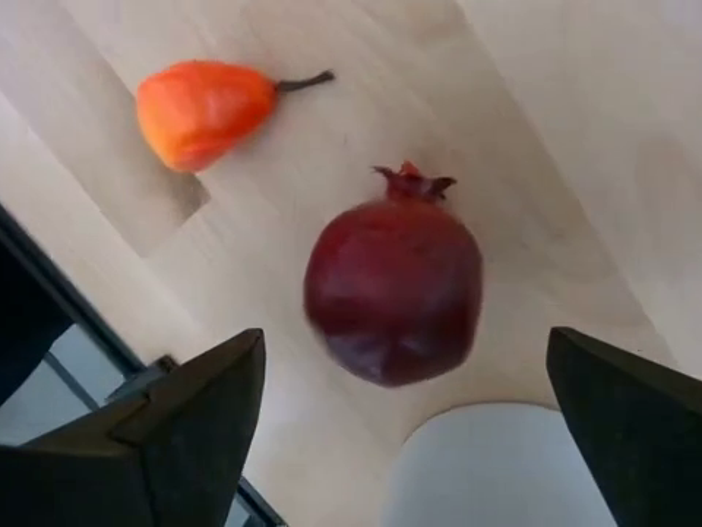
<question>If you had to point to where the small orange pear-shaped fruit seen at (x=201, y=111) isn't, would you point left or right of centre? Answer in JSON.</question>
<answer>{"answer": "right"}</answer>
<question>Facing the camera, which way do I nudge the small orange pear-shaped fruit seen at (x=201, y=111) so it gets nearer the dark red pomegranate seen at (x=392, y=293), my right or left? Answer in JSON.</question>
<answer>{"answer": "left"}</answer>
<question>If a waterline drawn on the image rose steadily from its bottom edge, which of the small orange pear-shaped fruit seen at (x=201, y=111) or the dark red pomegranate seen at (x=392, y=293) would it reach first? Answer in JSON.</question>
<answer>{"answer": "the dark red pomegranate"}</answer>
